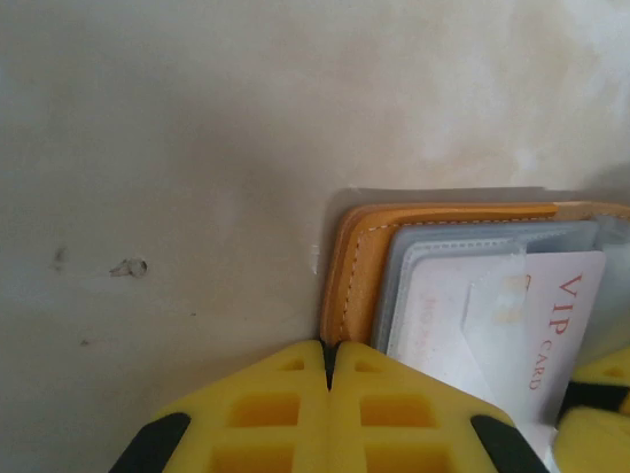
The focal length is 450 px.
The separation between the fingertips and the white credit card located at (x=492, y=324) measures 3.6 centimeters.
